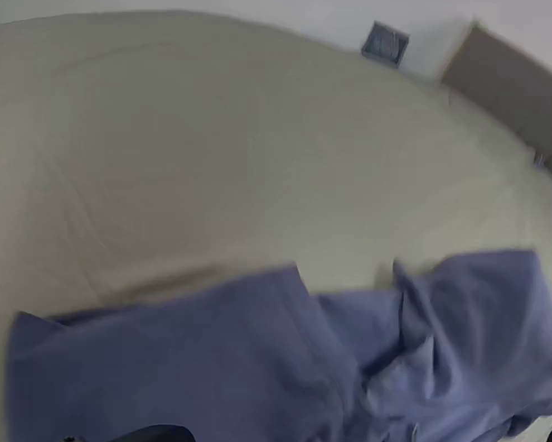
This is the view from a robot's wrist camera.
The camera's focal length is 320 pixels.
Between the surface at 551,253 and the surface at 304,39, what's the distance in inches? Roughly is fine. 36 inches.
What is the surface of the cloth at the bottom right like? Crumpled, with folds and creases
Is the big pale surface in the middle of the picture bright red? No, it's a dull beige-green.
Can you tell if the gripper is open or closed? No, too little of the gripper is clearly visible to tell.
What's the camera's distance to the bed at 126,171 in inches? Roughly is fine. 11 inches.
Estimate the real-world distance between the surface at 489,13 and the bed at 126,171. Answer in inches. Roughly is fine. 59 inches.
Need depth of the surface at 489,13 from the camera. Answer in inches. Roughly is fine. 39 inches.
